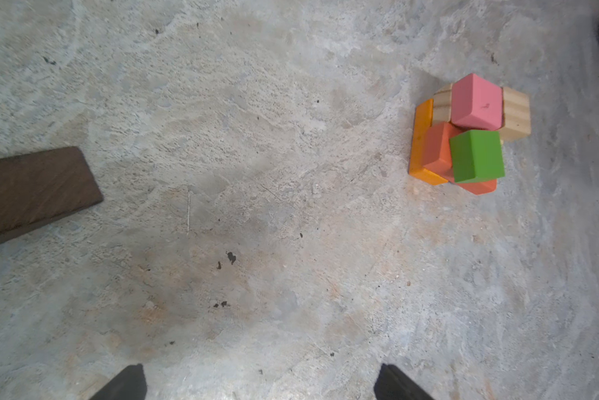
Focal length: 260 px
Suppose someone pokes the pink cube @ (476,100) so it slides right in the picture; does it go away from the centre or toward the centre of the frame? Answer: Away from the centre
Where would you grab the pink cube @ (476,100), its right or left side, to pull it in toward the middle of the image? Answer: Left
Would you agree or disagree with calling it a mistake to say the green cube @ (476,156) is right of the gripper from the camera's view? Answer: Disagree
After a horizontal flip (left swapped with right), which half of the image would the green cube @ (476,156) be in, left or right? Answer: Left
